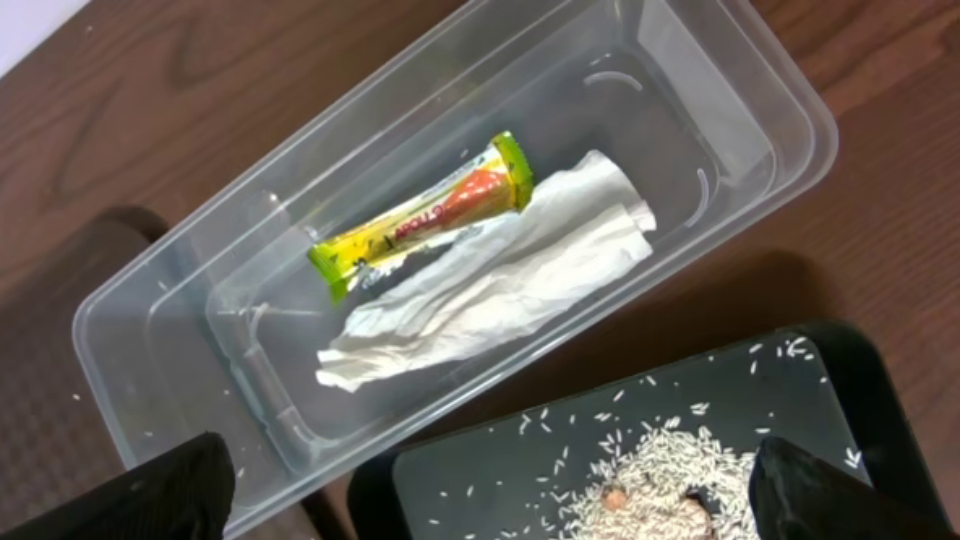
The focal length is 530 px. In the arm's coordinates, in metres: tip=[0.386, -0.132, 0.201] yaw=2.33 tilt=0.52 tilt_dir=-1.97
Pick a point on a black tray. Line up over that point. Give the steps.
Black tray: pixel (819, 398)
Where the gripper would land: (568, 366)
Gap right in the picture ≈ 0.130 m
Gap up in the picture ≈ -0.013 m
Picture right, in the arm's axes = (cos(yaw), sin(yaw)) = (cos(2.33), sin(2.33)) = (-0.688, 0.725)
Picture up, in the arm's axes = (-sin(yaw), cos(yaw)) = (-0.725, -0.688)
Move = gap right * picture right + gap up * picture up = 0.130 * (-0.688, 0.725) + (-0.013) * (-0.725, -0.688) = (-0.080, 0.103) m
New position = tip + move = (0.386, -0.132) + (-0.080, 0.103) = (0.306, -0.029) m
Distance to move = sqrt((-0.080)^2 + 0.103^2) = 0.130 m
Lined up before moving (within 0.02 m)? 0.130 >= 0.02, so no
